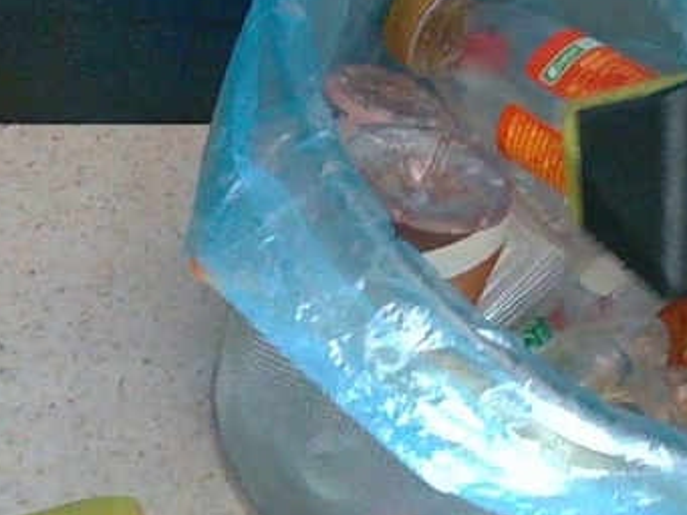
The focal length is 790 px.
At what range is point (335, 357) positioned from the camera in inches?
7.60

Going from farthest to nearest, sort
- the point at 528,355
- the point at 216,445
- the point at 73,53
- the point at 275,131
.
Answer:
the point at 73,53, the point at 216,445, the point at 275,131, the point at 528,355

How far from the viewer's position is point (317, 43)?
0.726 feet

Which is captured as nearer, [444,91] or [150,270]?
[444,91]

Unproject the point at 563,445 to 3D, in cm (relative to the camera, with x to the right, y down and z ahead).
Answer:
(5.1, 4.4, 17.8)

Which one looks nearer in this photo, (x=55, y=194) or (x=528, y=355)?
(x=528, y=355)

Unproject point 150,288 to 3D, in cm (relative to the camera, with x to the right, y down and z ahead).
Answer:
(-11.1, 1.8, 47.7)

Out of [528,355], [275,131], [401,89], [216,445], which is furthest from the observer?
[216,445]

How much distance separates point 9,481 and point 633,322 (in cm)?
30.8

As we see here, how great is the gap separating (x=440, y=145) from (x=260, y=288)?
0.089 metres

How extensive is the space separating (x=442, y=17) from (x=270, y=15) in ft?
0.413

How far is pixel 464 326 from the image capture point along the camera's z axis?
0.587ft

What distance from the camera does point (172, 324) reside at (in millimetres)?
468

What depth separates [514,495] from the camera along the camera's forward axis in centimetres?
19.0

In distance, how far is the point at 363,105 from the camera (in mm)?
272

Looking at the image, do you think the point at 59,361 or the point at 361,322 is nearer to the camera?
the point at 361,322

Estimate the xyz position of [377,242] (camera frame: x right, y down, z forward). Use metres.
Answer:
(0.008, -0.004, 0.185)

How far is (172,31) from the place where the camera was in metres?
0.474

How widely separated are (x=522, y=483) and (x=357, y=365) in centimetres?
4.9

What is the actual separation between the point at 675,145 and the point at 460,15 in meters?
0.169

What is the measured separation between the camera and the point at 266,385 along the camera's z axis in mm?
321

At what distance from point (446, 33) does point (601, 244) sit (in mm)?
147

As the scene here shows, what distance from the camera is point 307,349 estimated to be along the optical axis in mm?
197
